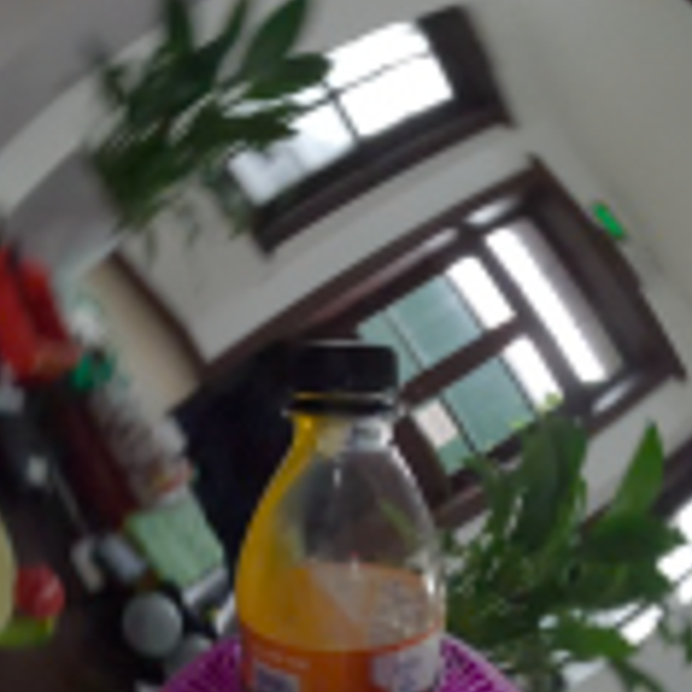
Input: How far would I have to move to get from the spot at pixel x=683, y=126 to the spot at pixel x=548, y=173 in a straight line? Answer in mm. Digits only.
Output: 1347
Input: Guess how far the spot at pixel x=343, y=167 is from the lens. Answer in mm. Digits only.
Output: 3763
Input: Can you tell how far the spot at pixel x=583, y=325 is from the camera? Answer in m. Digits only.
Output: 3.628
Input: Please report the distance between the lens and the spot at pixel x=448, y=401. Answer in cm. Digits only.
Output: 373.1
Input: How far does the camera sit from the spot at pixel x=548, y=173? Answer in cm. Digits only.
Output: 348.8
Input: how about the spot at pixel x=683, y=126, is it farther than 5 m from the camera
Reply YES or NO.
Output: NO
